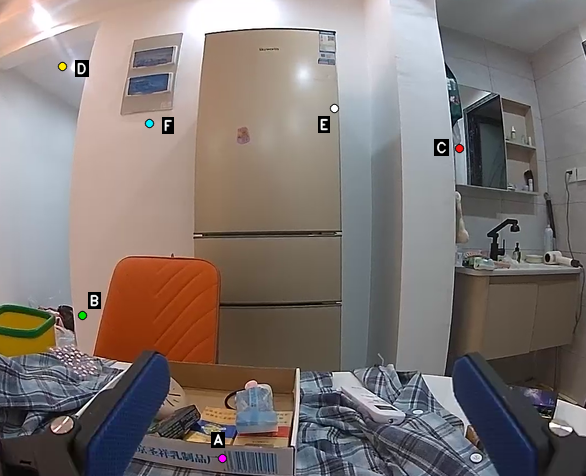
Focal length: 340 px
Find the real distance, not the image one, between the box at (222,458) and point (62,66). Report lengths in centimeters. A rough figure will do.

324cm

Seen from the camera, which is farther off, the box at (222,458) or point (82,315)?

point (82,315)

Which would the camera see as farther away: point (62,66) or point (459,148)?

point (62,66)

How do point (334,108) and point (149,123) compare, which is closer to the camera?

point (334,108)

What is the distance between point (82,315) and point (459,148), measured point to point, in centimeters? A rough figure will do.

235cm

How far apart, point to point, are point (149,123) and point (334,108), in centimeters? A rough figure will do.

106cm

